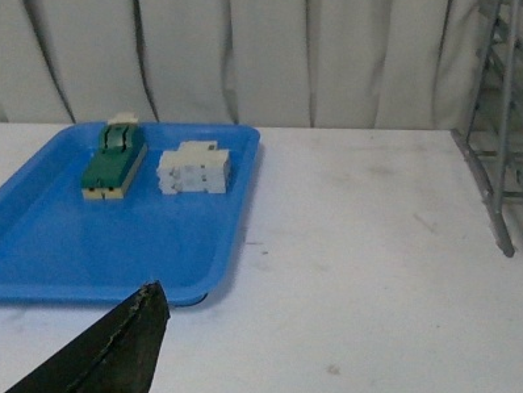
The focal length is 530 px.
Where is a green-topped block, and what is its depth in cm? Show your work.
Pixel: (113, 166)
Opposite edges: (96, 152), (137, 170)
Apparent size = √((137 - 96)² + (170 - 152)²) = 45 px
Actual size ≈ 5.1 cm
Distance = focal length · actual size / apparent size = 530 · 5.1 / 45 = 60.1 cm
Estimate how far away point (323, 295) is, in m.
0.48
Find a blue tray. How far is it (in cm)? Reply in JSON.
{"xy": [61, 238], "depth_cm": 54.1}
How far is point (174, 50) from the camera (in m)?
0.68
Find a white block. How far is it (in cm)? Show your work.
Pixel: (197, 171)
Opposite edges: (158, 167), (229, 167)
Apparent size = 229 - 158 = 71 px
Actual size ≈ 7.9 cm
Distance = focal length · actual size / apparent size = 530 · 7.9 / 71 = 59.0 cm
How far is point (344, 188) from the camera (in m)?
0.63
